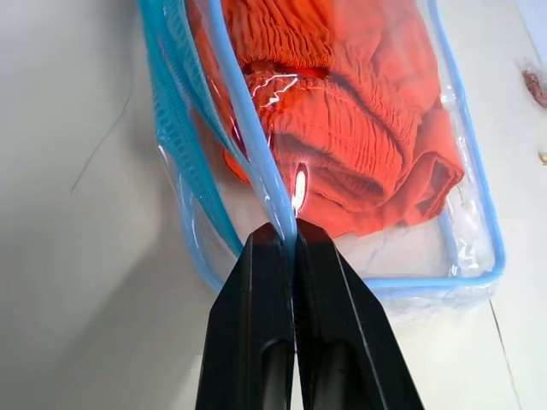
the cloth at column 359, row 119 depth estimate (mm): 131
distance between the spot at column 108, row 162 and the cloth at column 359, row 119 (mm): 100
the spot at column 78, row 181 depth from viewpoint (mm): 125
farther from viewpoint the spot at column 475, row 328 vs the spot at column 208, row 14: spot at column 475, row 328
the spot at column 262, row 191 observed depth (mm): 88
